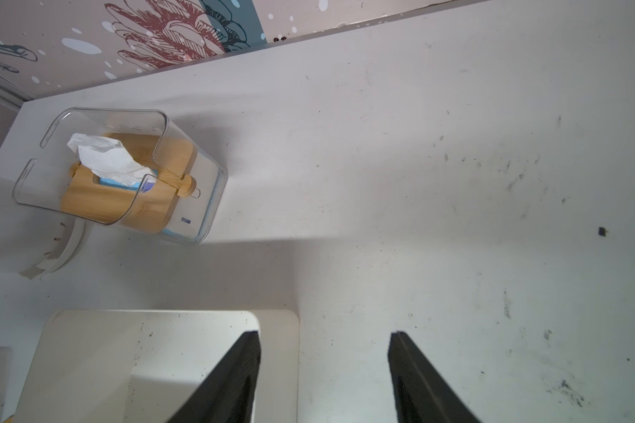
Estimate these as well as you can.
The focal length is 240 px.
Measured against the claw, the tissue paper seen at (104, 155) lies left.
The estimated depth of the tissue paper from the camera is twenty-four centimetres.
